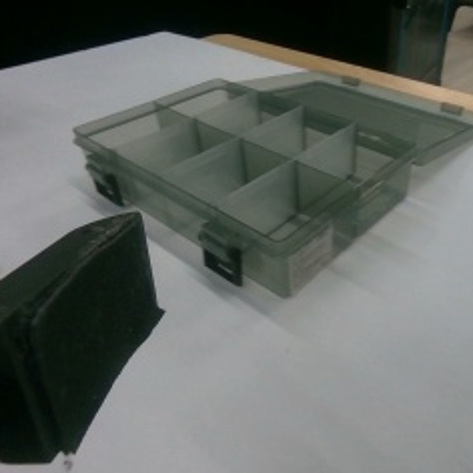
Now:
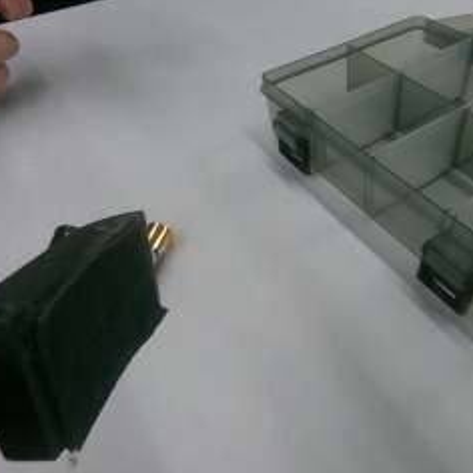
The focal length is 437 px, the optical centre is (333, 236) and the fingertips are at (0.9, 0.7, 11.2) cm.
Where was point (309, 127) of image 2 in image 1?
[114, 164]
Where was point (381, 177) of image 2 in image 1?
[168, 191]
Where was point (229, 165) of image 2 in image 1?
[50, 208]
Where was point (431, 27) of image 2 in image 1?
[231, 87]
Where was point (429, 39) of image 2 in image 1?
[231, 96]
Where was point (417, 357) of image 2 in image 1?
[203, 323]
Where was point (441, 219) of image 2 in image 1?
[207, 211]
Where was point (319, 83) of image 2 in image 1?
[131, 133]
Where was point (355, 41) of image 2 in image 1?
[163, 99]
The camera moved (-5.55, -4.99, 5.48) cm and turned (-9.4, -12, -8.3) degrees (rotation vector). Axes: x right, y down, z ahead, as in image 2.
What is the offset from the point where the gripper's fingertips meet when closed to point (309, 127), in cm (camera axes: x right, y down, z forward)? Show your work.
Match in image 1: (114, 164)
Lens distortion: small
With the camera's turn undone = (114, 164) rotated by (9.4, 12, 8.3) degrees = (229, 72)
Shift in x = 229 − 309 = -80 px
Pixels from centre = 229 − 333 = -104 px
Depth = (focal length × move right − pixels from centre × move ahead) / shift = (437 × (-5.55) − (-104) × 5.48) / (-80) = (-2425.35 − (-569.92)) / (-80) = -1855.43 / (-80) = 23.2 cm
Right of the camera = (x − centre x) × depth / focal length = (309 − 333) × 23.2 / 437 = -1.3 cm
Down from the camera = (y − centre y) × depth / focal length = (127 − 236) × 23.2 / 437 = -5.8 cm
From the fingertips = (right, down, depth) − fingertips = (-1.3, -5.8, 23.2) − (0.9, 0.7, 11.2) = (-2.2, -6.5, 12.0) cm
Between the fingers? no
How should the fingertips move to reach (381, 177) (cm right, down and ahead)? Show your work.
Match in image 1: (168, 191)
Lens distortion: small
With the camera's turn undone = (168, 191) rotated by (9.4, 12, 8.3) degrees = (275, 104)
Shift in x = 275 − 381 = -106 px
Pixels from centre = 275 − 333 = -58 px
Depth = (focal length × move right − pixels from centre × move ahead) / shift = (437 × (-5.55) − (-58) × 5.48) / (-106) = (-2425.35 − (-317.84)) / (-106) = -2107.51 / (-106) = 19.9 cm
Right of the camera = (x − centre x) × depth / focal length = (381 − 333) × 19.9 / 437 = 2.2 cm
Down from the camera = (y − centre y) × depth / focal length = (177 − 236) × 19.9 / 437 = -2.7 cm
From the fingertips = (right, down, depth) − fingertips = (2.2, -2.7, 19.9) − (0.9, 0.7, 11.2) = (1.3, -3.4, 8.7) cm
Between the fingers? no
